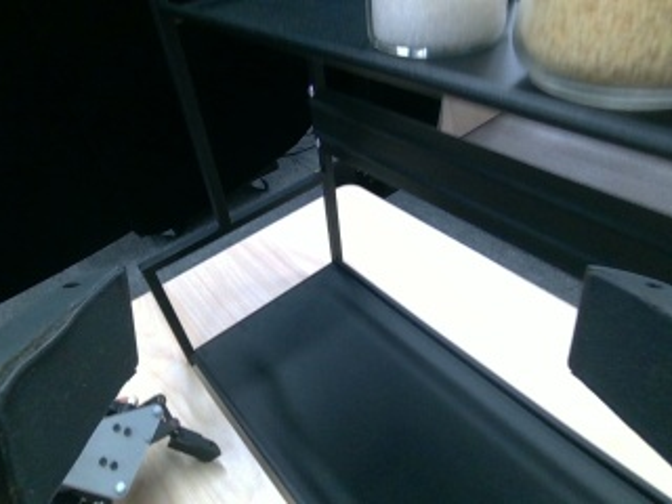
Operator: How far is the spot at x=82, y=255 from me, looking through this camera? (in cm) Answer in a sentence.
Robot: Relative to the camera, the spot at x=82, y=255 sits at a depth of 137.7 centimeters.
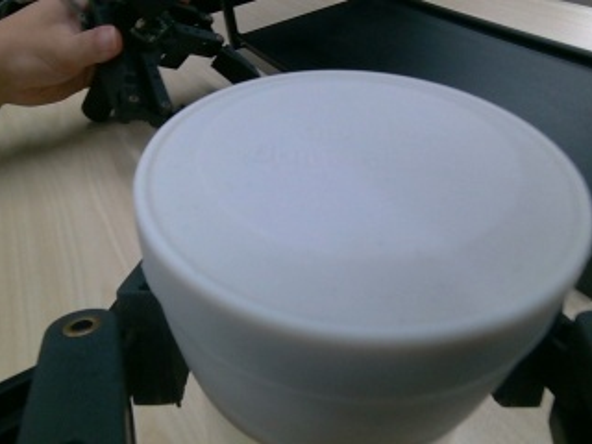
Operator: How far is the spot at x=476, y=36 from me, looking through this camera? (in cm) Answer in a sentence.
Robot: Relative to the camera, the spot at x=476, y=36 sits at a depth of 33.8 centimeters.
